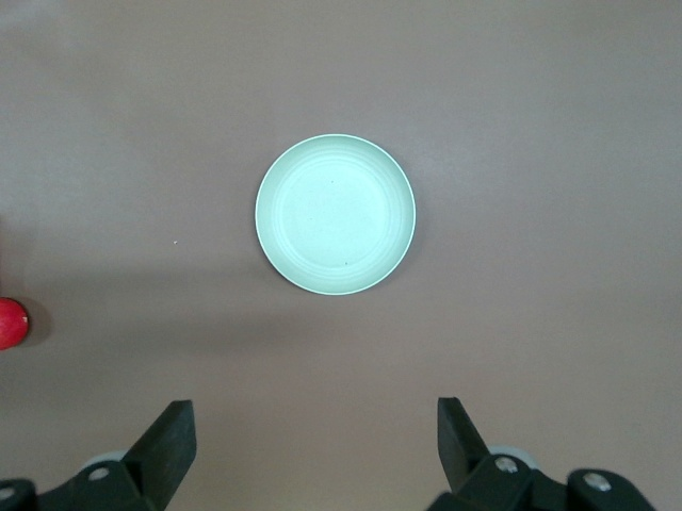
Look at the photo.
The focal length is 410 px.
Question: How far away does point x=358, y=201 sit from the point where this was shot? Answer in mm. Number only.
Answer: 598

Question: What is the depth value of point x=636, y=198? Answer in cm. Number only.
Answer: 60.7

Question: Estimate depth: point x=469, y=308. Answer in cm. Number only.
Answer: 62.2

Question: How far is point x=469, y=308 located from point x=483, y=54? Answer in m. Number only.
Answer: 0.367

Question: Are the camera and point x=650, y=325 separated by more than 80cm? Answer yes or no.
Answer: No.

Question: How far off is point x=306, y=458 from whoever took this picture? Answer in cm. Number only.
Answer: 64.6

